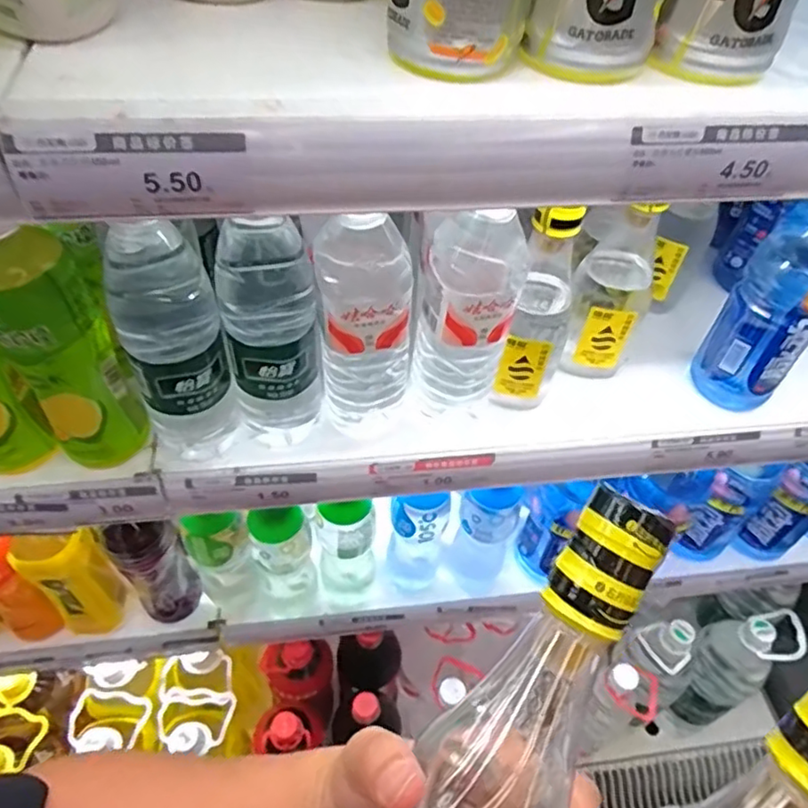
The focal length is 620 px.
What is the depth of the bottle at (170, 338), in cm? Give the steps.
Endpoints: (145, 219), (196, 459)
True span ≈ 17.0 cm
Apparent span = √((196 − 145)² + (459 − 219)²) = 245 px
Depth = focal length × true span ÷ apparent span = 620 × 17.0 ÷ 245 = 43.0 cm
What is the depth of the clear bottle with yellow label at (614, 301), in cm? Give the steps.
Endpoints: (631, 204), (598, 378)
True span ≈ 15.0 cm
Apparent span = √((631 − 598)² + (378 − 204)²) = 177 px
Depth = focal length × true span ÷ apparent span = 620 × 15.0 ÷ 177 = 52.5 cm
